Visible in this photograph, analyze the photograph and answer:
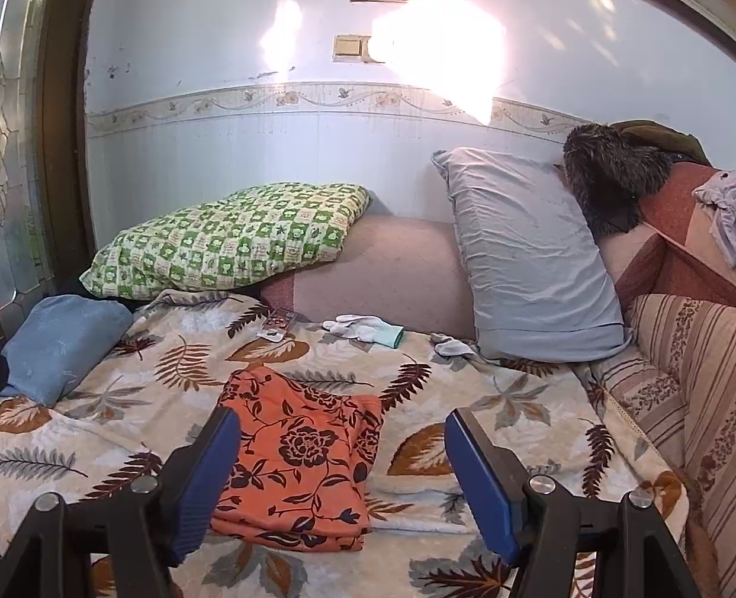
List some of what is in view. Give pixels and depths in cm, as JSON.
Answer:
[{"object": "cream leaf-patterned quilted bedspread", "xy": [511, 405], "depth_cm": 61.6}, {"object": "smaller grey-white sock", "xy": [453, 346], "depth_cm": 74.0}, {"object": "green-and-white checked pillow", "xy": [232, 237], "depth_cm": 76.2}, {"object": "grey rectangular pillow", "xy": [529, 257], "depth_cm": 72.4}, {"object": "small white-and-mint sock", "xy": [369, 328], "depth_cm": 79.8}]

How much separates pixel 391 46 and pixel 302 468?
1057 mm

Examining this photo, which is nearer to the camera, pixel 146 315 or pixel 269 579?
pixel 269 579

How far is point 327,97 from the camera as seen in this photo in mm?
947

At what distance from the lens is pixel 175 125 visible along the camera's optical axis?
101.3 cm

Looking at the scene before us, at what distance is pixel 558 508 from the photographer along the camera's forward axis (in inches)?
2.63

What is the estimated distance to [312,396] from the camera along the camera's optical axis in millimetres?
534

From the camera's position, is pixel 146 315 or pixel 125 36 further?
pixel 125 36

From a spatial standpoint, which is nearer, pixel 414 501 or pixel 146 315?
pixel 414 501

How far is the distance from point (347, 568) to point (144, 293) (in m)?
0.731

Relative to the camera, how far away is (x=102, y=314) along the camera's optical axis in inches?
24.94

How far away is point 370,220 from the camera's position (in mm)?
970

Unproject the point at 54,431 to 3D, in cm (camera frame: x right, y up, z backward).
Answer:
(-49.7, -21.0, -38.9)

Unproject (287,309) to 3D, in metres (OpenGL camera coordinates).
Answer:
(-0.191, -0.026, -0.850)

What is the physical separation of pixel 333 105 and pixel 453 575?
110.6cm

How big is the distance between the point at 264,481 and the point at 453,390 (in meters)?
0.400

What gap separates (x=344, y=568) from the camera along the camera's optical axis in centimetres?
32.4

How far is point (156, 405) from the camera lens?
20.20 inches
